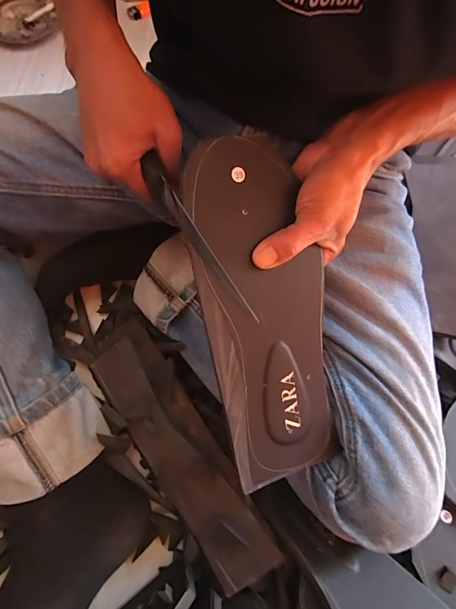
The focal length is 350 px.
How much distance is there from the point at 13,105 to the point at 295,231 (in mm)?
299

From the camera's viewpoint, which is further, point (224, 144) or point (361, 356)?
point (361, 356)

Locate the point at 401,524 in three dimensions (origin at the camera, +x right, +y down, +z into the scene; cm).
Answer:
(12.7, 16.1, 25.6)

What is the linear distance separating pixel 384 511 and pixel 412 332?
14.7 cm

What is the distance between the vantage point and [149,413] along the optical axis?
1.192ft

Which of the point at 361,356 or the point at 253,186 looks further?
the point at 361,356

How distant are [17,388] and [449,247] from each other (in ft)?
1.662

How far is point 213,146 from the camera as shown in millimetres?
246

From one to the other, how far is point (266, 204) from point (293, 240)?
37 millimetres

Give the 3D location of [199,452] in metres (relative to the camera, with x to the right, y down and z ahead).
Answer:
(-0.028, 0.145, 0.348)

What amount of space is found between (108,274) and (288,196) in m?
0.277

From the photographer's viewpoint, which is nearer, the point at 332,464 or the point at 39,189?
the point at 332,464

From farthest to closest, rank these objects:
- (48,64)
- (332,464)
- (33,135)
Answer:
(48,64) > (33,135) > (332,464)

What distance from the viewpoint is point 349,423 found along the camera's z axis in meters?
0.279

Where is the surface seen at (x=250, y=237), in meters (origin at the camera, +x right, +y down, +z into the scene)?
(0.018, -0.051, 0.266)

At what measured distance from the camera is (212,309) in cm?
25.9

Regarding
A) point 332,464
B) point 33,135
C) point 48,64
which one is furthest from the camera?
point 48,64

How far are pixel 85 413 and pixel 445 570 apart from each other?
1.174 ft

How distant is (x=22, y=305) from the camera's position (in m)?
0.354

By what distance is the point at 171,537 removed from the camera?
365mm

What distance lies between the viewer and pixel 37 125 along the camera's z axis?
33.7 centimetres

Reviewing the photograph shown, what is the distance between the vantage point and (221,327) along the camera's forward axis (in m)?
0.263

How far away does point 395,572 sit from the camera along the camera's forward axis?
0.301 m
